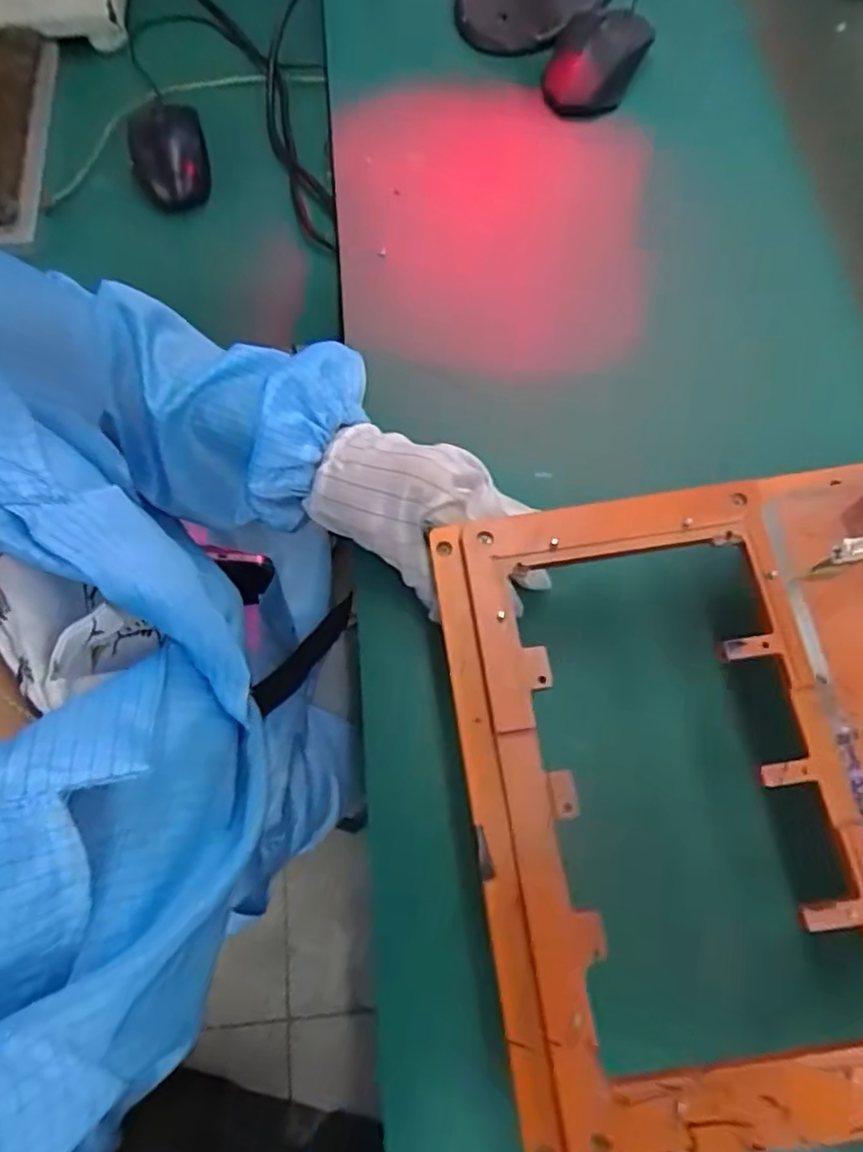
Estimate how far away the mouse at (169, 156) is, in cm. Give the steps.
Endpoints: (157, 99), (180, 213)
True span ≈ 9.5 cm
Span in pixels = √((180 − 157)² + (213 − 99)²) = 116 px
Focal length ≈ 660 px
Depth = focal length × true span ÷ span in pixels = 660 × 9.5 ÷ 116 = 54.1 cm
